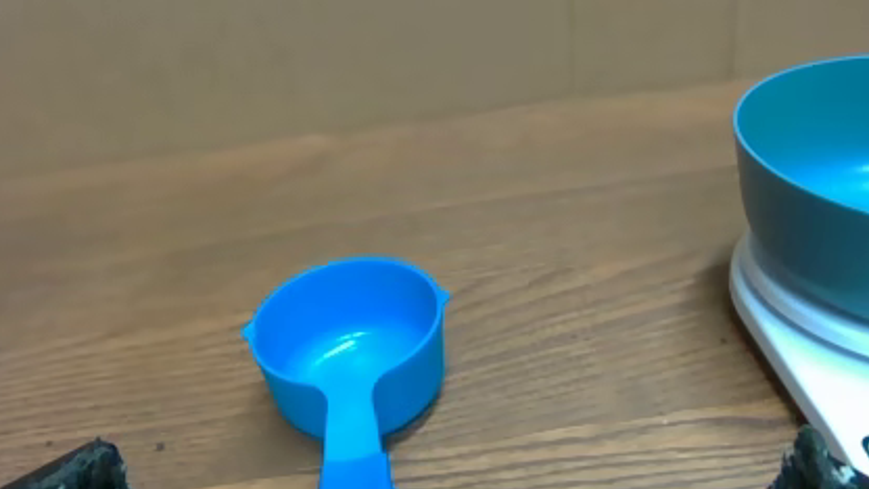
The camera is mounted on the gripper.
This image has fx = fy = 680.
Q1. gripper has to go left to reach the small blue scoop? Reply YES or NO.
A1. YES

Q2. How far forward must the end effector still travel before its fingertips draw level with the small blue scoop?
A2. Approx. 8.7 inches

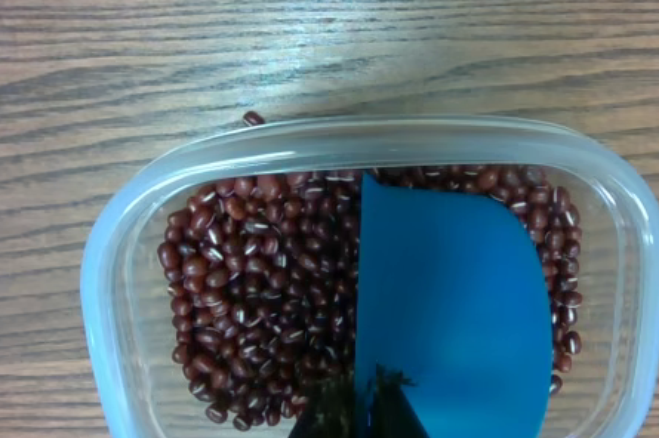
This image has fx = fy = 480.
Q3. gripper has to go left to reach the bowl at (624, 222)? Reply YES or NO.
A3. NO

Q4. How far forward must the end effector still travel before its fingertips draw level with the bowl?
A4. Approx. 2.0 inches

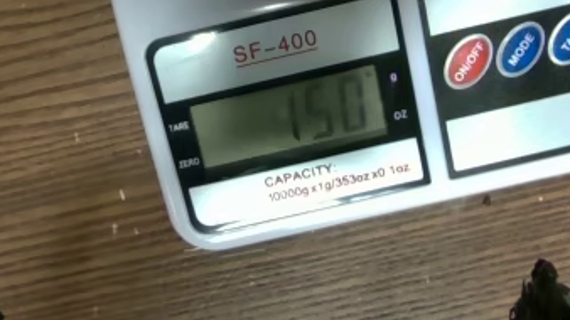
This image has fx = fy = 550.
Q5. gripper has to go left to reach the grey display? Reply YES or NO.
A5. NO

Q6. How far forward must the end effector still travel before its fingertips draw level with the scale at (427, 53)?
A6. Approx. 2.7 inches

